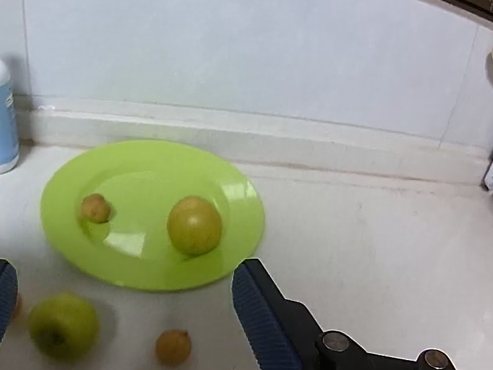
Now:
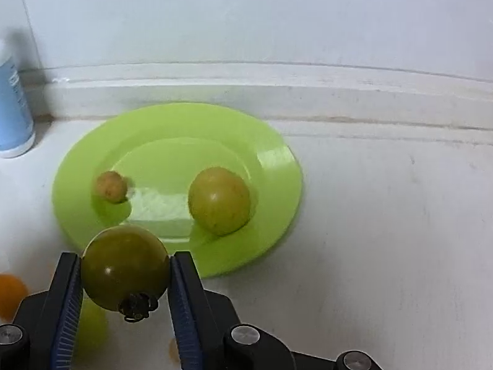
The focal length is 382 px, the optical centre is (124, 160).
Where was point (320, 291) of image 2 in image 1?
hidden
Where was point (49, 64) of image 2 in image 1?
[39, 92]
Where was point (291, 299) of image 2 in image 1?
hidden
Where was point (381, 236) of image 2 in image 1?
[331, 264]
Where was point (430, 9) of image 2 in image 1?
[385, 74]
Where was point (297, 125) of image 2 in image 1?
[258, 168]
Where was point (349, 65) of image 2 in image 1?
[309, 119]
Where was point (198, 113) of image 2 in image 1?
[171, 151]
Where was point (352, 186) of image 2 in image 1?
[306, 222]
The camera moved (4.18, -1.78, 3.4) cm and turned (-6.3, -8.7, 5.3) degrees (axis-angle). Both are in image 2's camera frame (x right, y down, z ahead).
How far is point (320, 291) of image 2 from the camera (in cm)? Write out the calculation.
Same point in image 1: hidden, so can't triangulate
Depth ≈ 24.4 cm
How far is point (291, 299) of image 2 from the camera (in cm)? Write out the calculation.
Same point in image 1: hidden, so can't triangulate
Depth ≈ 24.6 cm
